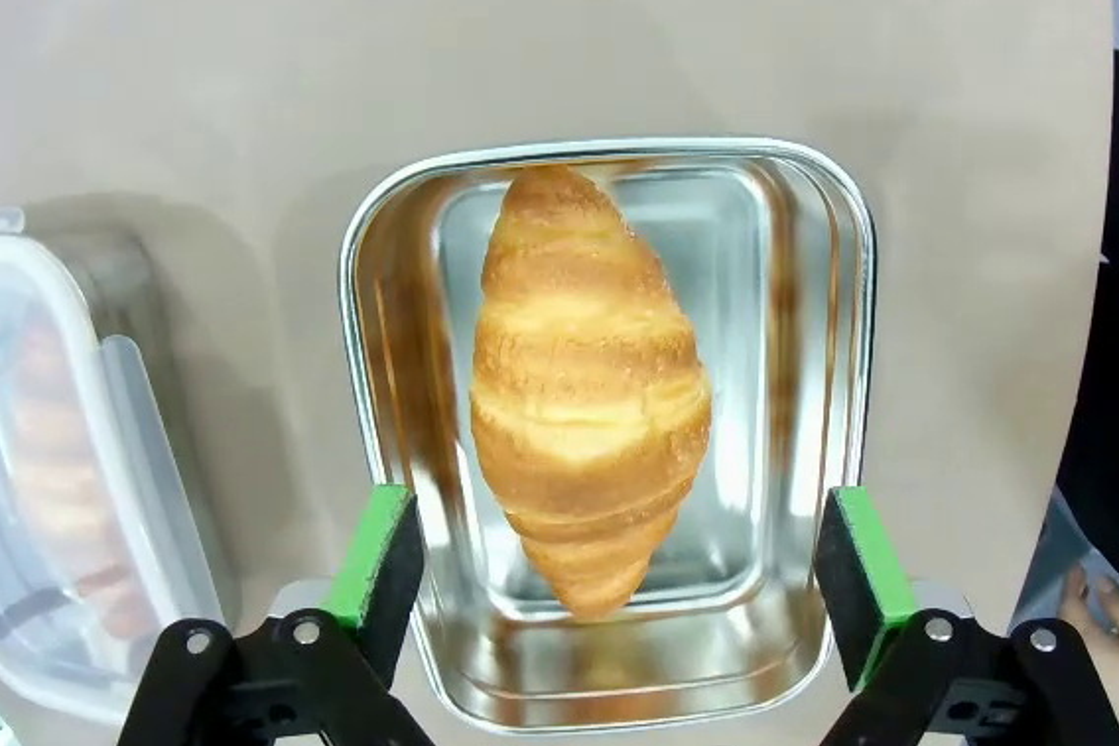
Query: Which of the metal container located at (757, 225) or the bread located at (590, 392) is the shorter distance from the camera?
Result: bread
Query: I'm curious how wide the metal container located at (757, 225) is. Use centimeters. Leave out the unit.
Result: 12.8
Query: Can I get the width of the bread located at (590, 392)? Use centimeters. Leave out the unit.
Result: 6.5
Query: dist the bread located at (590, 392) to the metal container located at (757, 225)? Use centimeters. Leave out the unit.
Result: 7.4
